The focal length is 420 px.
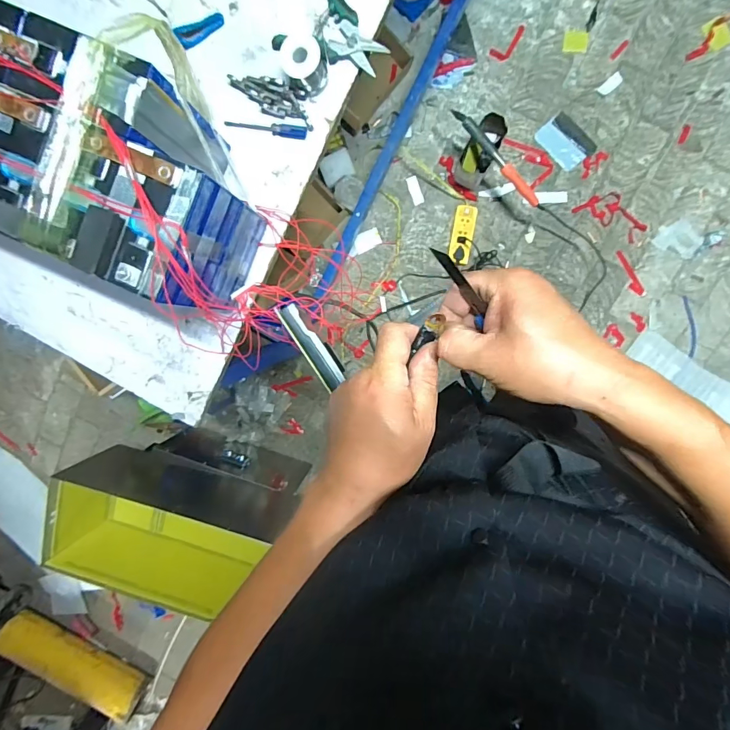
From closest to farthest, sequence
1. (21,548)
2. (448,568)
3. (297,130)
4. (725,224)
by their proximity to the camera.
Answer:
(448,568)
(297,130)
(725,224)
(21,548)

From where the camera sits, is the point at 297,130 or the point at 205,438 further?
the point at 205,438

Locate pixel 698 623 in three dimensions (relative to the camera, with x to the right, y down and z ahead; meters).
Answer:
(0.156, 0.121, 0.196)

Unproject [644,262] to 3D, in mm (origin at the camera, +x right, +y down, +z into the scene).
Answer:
(827, -304, 1240)

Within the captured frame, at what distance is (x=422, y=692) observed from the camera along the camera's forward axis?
0.655ft

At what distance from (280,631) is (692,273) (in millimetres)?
1455

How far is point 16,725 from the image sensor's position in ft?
5.847

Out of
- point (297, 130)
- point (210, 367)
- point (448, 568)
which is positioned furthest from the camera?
point (210, 367)

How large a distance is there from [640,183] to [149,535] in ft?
5.901

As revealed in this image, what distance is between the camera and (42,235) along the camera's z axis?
0.452 m

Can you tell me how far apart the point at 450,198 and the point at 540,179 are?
0.263 metres

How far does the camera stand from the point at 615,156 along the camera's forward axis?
1.211 metres

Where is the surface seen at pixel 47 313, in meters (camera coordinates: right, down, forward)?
(-0.544, -0.089, 0.720)

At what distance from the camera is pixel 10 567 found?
1.667 m

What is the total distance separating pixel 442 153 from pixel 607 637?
1314 mm

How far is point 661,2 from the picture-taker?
1151 millimetres

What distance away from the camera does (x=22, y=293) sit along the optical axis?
71.7 cm

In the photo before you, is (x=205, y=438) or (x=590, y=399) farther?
(x=205, y=438)

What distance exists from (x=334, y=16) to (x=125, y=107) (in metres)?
0.327

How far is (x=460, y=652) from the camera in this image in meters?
0.209

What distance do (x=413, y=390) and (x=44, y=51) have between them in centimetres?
52.5

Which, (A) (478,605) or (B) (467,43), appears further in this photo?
(B) (467,43)

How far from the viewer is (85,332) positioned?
2.344 ft
